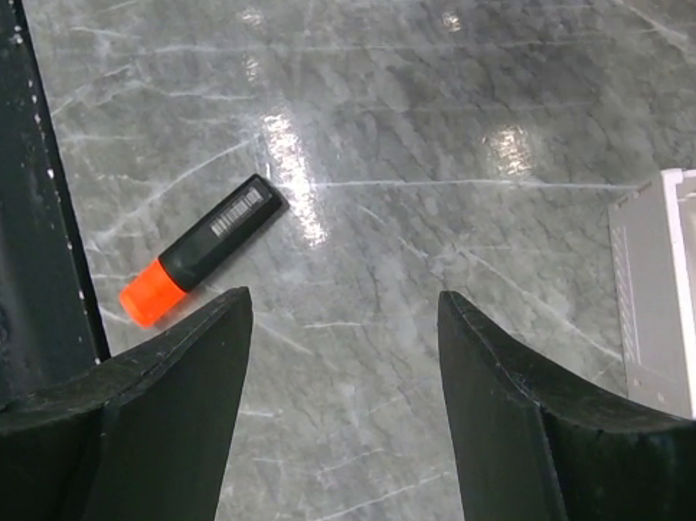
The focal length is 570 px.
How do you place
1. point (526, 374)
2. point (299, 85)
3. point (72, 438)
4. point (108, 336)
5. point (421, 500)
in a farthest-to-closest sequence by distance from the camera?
point (108, 336), point (299, 85), point (421, 500), point (526, 374), point (72, 438)

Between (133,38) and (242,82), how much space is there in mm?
82

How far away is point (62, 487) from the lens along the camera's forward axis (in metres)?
0.06

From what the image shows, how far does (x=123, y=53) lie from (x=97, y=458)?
0.34m

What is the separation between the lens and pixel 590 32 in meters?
0.28

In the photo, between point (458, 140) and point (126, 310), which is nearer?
point (458, 140)

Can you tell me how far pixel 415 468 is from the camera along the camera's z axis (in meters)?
0.29

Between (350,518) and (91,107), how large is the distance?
0.935ft

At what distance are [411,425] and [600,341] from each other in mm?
102

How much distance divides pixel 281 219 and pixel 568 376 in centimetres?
24.0

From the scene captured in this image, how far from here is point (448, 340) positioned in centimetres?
12.8

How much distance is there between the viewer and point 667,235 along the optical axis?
0.19m

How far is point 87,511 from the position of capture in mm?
66

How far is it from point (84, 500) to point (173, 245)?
261mm

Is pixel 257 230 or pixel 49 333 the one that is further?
pixel 49 333

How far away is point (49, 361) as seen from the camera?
343 millimetres

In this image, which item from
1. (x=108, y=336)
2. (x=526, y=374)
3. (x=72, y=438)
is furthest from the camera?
(x=108, y=336)

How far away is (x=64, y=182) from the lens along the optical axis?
0.35 m

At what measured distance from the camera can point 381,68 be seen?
0.31 metres

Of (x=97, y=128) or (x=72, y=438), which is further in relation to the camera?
(x=97, y=128)

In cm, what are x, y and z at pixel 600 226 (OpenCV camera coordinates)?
(12.4, -1.7, 27.4)

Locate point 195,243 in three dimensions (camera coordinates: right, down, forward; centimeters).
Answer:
(-8.3, -0.9, 31.0)

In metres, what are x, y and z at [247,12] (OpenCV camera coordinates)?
(-0.059, -0.146, 0.327)
